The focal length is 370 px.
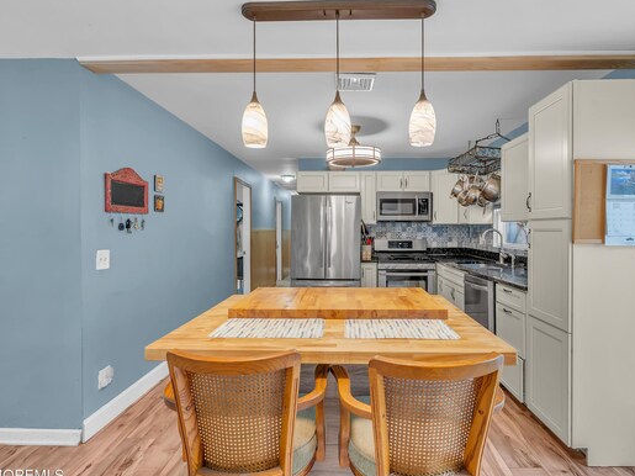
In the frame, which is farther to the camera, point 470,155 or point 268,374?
point 470,155

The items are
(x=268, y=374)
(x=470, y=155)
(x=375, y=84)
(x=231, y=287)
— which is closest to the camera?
(x=268, y=374)

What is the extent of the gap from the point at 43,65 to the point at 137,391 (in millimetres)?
2314

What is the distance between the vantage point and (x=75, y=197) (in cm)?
234

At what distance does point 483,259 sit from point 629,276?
260 centimetres

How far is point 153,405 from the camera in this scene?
2845mm

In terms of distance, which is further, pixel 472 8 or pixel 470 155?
pixel 470 155

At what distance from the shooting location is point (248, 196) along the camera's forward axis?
592 centimetres

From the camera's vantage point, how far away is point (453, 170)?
365 centimetres

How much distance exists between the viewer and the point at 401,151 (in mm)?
4738

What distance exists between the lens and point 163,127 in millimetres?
3271

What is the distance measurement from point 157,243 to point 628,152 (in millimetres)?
3302

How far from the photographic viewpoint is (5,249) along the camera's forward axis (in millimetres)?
2361

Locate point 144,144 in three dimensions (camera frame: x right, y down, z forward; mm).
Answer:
(-1354, -735, 2994)

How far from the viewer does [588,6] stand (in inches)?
66.8

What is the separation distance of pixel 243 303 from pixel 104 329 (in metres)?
1.22

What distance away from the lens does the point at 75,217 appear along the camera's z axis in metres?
2.34

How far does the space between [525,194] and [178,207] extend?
299 centimetres

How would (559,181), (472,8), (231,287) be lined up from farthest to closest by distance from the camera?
(231,287) → (559,181) → (472,8)

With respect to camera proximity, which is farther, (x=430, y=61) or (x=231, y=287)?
(x=231, y=287)

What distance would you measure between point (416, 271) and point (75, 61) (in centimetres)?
377

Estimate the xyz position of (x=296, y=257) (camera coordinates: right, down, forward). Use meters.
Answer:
(-0.25, 0.24, 4.62)

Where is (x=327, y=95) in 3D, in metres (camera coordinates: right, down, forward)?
(0.08, -1.12, 2.91)
